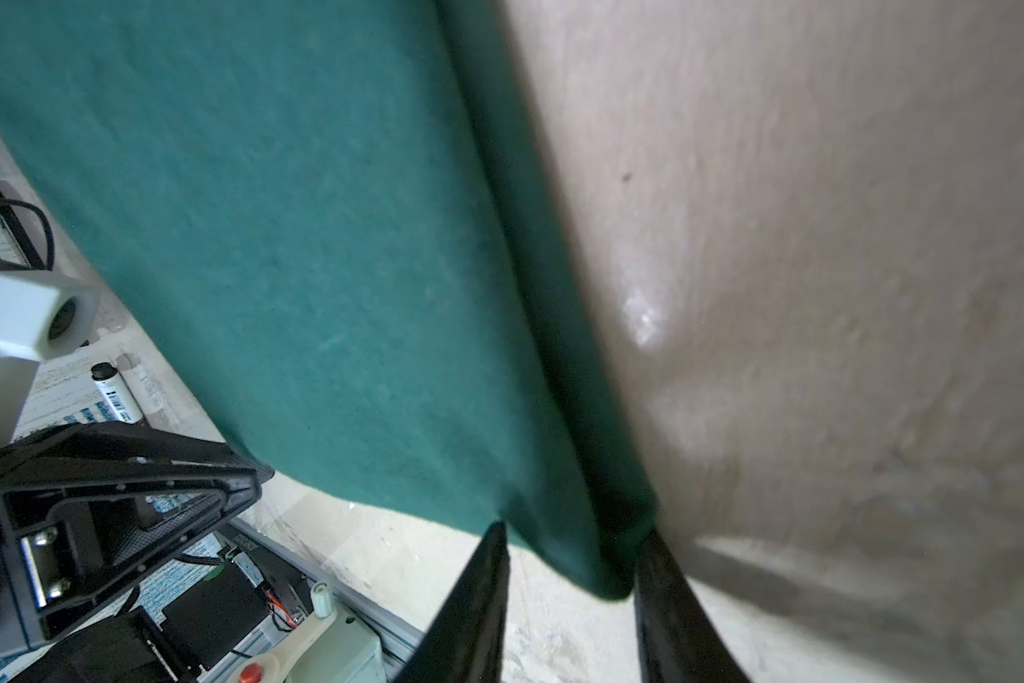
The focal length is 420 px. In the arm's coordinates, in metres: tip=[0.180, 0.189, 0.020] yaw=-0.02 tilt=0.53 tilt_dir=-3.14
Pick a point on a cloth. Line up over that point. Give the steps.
Cloth: at (258, 118)
Where the gripper would land: (569, 545)
Offset right in the picture ≈ -0.050 m
Offset up in the picture ≈ 0.083 m
Picture right, in the arm's axes = (cos(yaw), sin(yaw)) = (cos(-0.02), sin(-0.02)) = (1.000, -0.020)
Picture up, in the arm's axes = (-sin(yaw), cos(yaw)) = (0.020, 1.000)
Move = offset right × picture right + offset up × picture up = -0.050 × (1.000, -0.020) + 0.083 × (0.020, 1.000) = (-0.048, 0.084) m
New position = tip + move = (0.180, 0.189) + (-0.048, 0.084) = (0.132, 0.273) m
Distance to move = √((-0.048)² + 0.084²) = 0.097 m
Lined up already (within 0.02 m)? 0.097 ≥ 0.02, so no
